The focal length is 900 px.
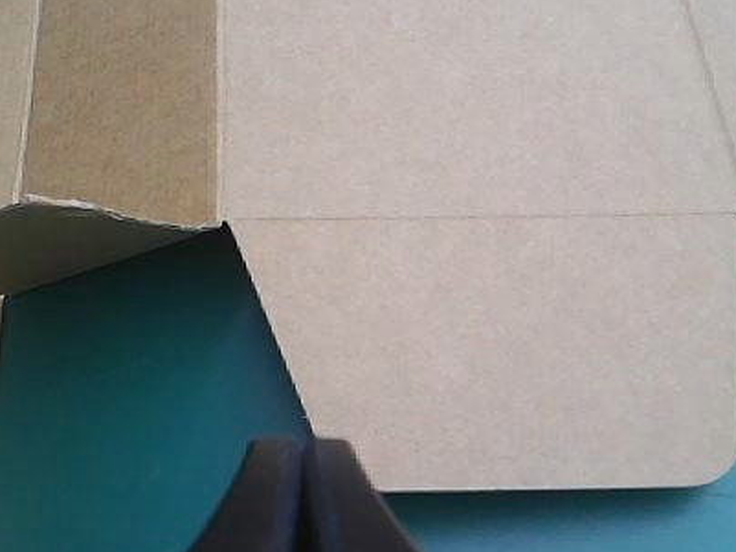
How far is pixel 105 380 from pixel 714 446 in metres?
0.202

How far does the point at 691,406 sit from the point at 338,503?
23.1 centimetres

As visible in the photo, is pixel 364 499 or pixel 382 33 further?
pixel 382 33

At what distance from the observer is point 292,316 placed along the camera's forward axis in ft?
1.059

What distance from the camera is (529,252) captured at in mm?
333

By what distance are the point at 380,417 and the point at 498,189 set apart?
0.100m

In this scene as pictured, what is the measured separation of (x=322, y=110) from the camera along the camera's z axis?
1.200 feet

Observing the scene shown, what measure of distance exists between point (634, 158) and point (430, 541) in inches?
6.33

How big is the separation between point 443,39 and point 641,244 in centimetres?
11.9

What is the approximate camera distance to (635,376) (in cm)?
30.9

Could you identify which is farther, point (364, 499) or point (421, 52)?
point (421, 52)

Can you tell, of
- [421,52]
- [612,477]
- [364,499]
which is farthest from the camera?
[421,52]

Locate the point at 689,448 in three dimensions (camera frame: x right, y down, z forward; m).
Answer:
(0.100, 0.054, 0.297)

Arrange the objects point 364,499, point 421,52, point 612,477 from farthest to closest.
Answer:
1. point 421,52
2. point 612,477
3. point 364,499

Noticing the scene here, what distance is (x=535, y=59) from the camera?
371 mm

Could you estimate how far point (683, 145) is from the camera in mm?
348

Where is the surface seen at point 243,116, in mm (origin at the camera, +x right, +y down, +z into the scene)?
(-51, -65, 366)

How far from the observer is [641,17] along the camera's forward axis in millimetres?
376

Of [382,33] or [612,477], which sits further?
[382,33]

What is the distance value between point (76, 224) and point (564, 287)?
172 mm

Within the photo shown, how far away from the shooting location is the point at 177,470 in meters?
0.298

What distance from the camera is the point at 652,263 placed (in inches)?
12.90

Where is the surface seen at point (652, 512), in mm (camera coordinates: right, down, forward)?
(86, 73, 289)
